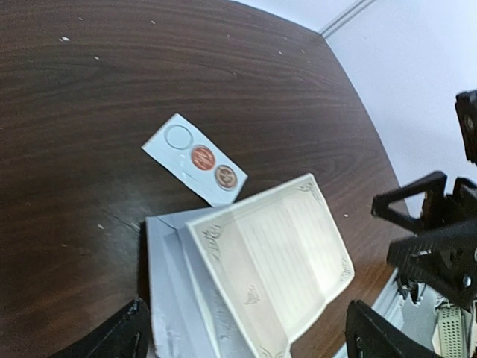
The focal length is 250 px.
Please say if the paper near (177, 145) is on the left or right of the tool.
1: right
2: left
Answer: 2
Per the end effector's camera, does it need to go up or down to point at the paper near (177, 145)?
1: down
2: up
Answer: 2
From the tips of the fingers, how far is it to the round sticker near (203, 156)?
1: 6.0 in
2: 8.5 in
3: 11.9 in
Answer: 2
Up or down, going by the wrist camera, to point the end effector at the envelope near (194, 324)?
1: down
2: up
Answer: 1
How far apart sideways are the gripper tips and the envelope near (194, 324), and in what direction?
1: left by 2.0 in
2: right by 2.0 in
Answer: 1
